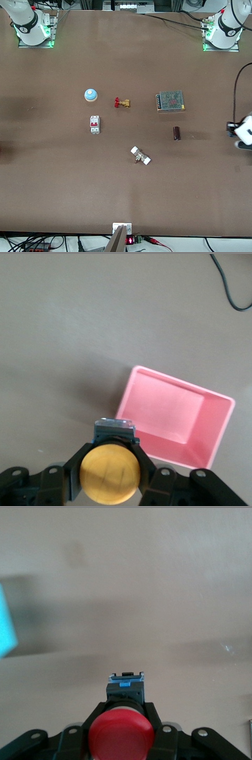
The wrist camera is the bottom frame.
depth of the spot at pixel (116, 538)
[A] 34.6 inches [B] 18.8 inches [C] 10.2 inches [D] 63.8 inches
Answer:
[C] 10.2 inches
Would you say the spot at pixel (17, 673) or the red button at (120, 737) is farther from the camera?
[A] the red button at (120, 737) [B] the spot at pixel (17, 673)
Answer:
[B] the spot at pixel (17, 673)
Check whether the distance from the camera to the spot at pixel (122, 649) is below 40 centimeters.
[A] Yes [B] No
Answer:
[A] Yes
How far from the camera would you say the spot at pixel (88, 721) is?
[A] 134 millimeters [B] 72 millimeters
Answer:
[A] 134 millimeters
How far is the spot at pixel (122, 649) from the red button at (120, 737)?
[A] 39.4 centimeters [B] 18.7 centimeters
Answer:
[B] 18.7 centimeters
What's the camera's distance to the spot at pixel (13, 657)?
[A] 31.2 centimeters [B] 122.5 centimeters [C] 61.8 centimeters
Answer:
[A] 31.2 centimeters
